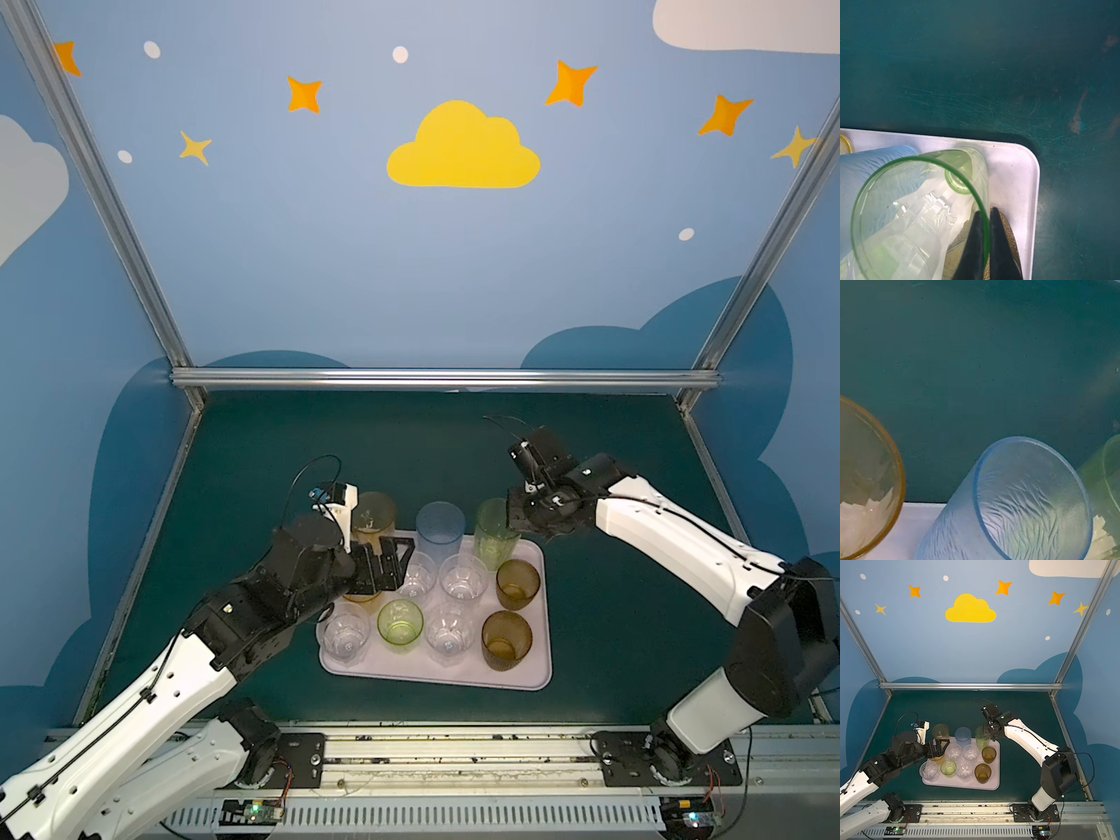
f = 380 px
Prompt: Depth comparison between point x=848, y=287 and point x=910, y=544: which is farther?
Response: Point x=848, y=287

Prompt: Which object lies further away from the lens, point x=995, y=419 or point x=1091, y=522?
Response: Point x=995, y=419

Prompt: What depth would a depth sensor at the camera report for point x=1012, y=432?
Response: 422 mm

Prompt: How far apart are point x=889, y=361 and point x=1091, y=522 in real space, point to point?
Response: 253 mm

